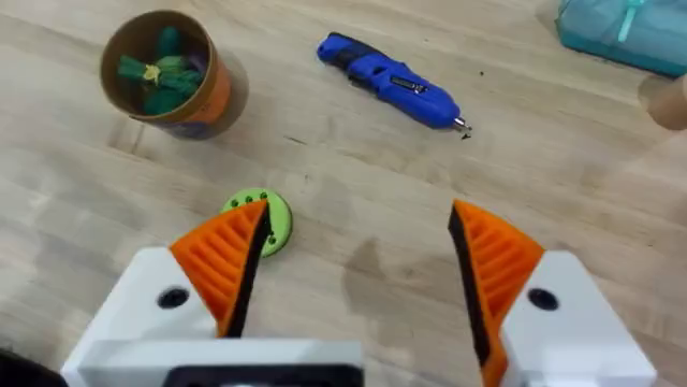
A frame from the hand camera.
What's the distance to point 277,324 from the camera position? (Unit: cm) 48.7
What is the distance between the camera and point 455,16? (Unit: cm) 54.3
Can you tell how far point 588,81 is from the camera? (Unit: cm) 51.1
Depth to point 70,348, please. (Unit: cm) 50.4
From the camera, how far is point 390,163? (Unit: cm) 51.3
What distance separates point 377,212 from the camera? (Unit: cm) 50.3
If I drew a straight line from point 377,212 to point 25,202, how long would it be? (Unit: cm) 49.0
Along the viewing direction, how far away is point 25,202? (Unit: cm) 54.7
